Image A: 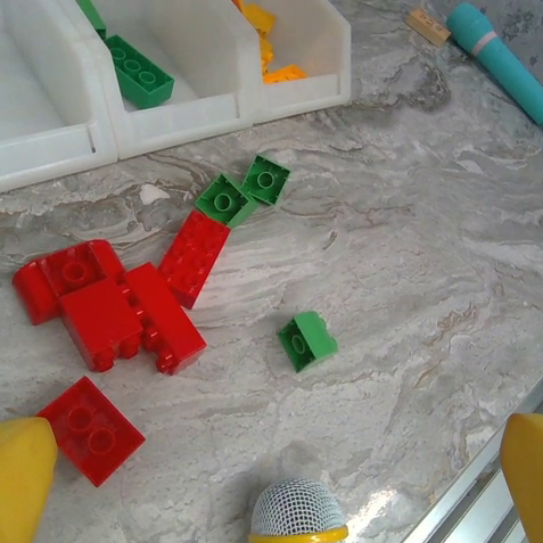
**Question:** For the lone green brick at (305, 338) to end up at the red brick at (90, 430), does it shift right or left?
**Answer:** left

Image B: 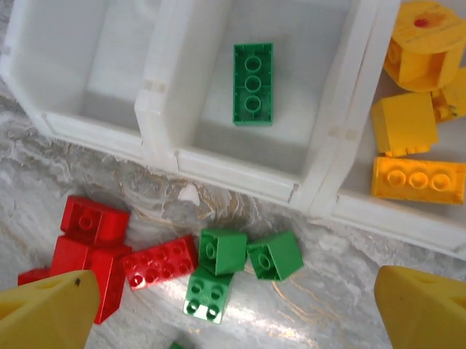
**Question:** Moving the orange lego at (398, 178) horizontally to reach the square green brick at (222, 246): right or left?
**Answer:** left

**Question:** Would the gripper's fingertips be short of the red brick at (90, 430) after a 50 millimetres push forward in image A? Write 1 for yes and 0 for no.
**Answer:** 1

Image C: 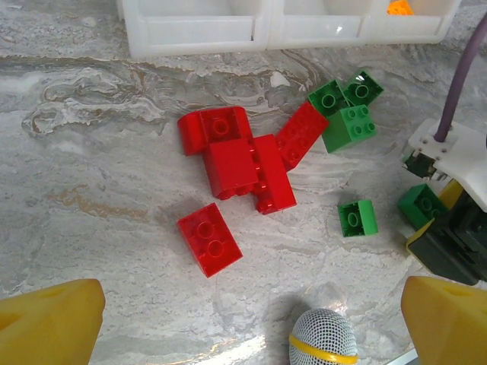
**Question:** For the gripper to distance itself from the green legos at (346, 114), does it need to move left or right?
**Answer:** left

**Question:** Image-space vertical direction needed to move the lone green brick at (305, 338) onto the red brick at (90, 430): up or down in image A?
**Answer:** down

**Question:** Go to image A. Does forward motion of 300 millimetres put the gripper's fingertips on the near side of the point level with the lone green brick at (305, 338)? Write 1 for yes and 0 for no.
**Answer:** 0

